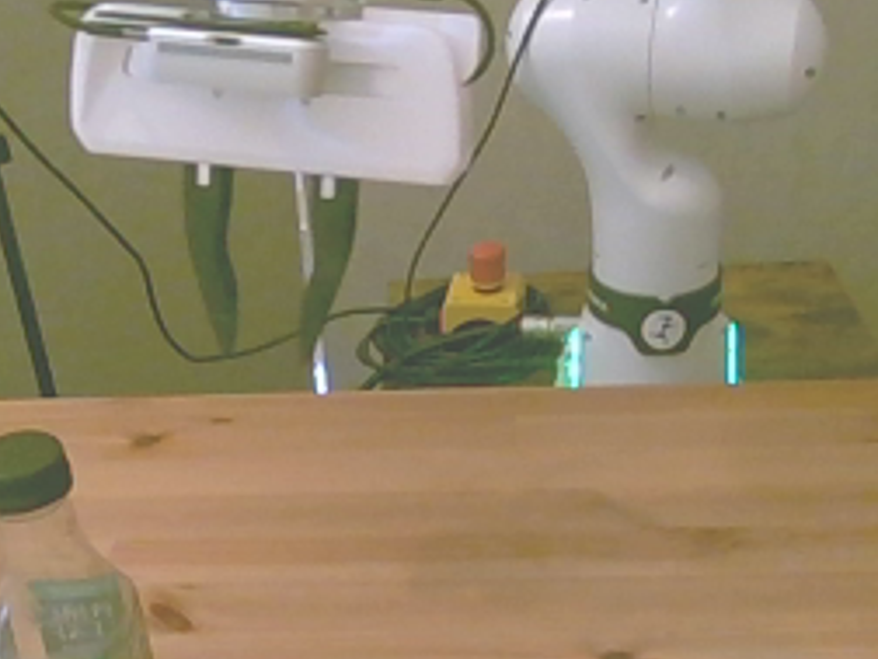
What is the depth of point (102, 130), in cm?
69.1
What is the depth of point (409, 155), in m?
0.666
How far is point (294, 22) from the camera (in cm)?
64.9
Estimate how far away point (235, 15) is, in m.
0.647
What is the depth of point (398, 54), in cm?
65.1
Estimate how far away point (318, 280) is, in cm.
70.4
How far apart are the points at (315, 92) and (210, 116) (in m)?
0.055
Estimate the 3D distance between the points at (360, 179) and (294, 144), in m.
0.037
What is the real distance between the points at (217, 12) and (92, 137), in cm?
9.2
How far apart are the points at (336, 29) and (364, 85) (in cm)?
2.8
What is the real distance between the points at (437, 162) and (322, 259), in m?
0.080
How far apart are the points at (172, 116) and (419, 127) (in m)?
0.125
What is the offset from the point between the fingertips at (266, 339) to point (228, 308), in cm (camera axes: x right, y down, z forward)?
-2.1, -1.7, 0.4
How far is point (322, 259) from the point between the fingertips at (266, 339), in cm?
5.9
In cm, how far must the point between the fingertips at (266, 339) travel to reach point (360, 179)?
10.2
